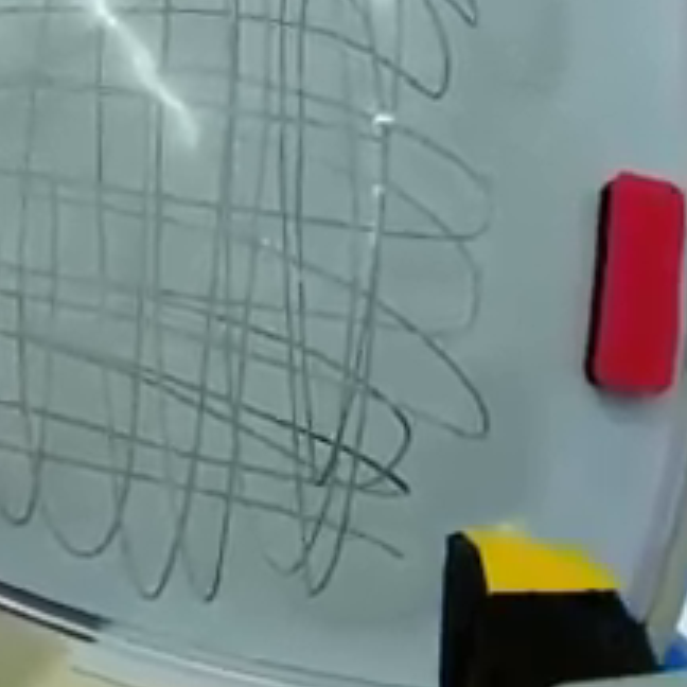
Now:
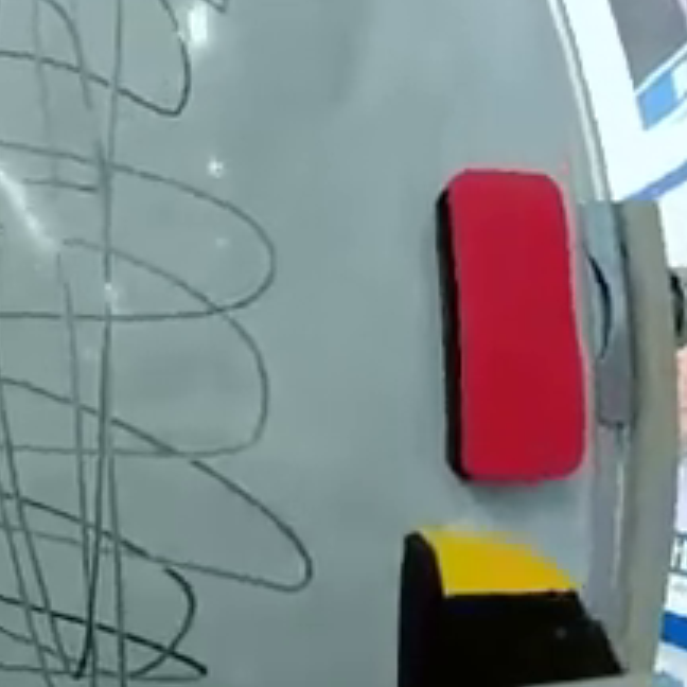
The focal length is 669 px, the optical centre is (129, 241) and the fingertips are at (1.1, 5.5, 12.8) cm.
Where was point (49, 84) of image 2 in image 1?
[348, 58]
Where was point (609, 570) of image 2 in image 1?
[675, 481]
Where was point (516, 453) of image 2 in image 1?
[628, 371]
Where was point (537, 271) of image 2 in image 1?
[661, 252]
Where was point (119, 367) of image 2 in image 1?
[385, 266]
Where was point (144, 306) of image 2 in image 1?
[406, 228]
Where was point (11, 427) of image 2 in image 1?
[305, 298]
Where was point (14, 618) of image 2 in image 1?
[283, 436]
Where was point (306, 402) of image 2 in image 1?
[502, 309]
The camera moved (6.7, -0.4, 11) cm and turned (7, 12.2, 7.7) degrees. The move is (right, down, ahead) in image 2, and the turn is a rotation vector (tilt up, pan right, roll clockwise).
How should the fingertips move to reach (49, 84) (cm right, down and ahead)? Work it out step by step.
Same point in image 1: (348, 58)
Lens distortion: too large to triangulate
Depth ≈ 26.9 cm
Right of the camera ≈ -3.3 cm
Down from the camera ≈ -6.5 cm
From the fingertips = (right, down, depth) − fingertips = (-3.3, -6.5, 26.9) − (1.1, 5.5, 12.8) = (-4.4, -12.0, 14.1) cm
Between the fingers? no
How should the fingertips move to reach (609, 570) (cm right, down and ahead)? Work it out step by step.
Same point in image 1: (675, 481)
Lens distortion: too large to triangulate
Depth ≈ 18.8 cm
Right of the camera ≈ 18.8 cm
Down from the camera ≈ 12.9 cm
From the fingertips = (right, down, depth) − fingertips = (18.8, 12.9, 18.8) − (1.1, 5.5, 12.8) = (17.7, 7.4, 6.0) cm
Between the fingers? no
